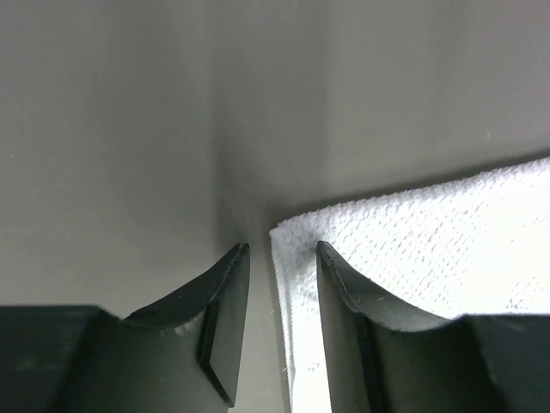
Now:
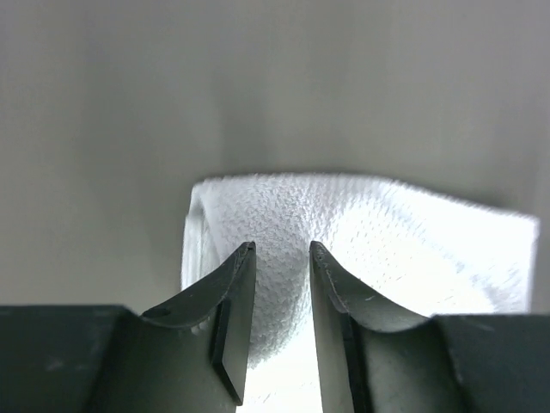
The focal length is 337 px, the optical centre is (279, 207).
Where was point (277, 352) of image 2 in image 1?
hidden
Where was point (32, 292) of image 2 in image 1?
[107, 297]
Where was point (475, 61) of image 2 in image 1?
out of view
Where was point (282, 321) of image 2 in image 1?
hidden
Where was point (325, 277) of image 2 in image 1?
on the gripper
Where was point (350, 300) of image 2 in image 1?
on the gripper
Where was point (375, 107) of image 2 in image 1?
[511, 82]
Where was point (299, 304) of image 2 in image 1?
hidden
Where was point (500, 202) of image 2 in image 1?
out of view
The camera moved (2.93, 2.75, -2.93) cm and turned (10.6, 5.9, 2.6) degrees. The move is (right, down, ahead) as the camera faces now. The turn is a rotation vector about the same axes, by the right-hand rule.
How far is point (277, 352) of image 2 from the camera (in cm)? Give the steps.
Same point in image 1: hidden, so can't triangulate
Estimated depth ~ 18.2 cm
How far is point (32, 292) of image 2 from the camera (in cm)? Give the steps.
Same point in image 1: (107, 297)
Lens distortion: small
With the camera's turn undone = (107, 297) rotated by (-10.6, -5.9, -2.6) degrees = (52, 387)
Shift in y = 387 - 292 = 95 px
Pixels from centre = 387 - 207 = 180 px
Depth = (focal length * move down - pixels from centre * move ahead) / shift = (337 * 2.75 - 180 * (-2.93)) / 95 = (926.75 - (-527.4)) / 95 = 1454.15 / 95 = 15.3 cm
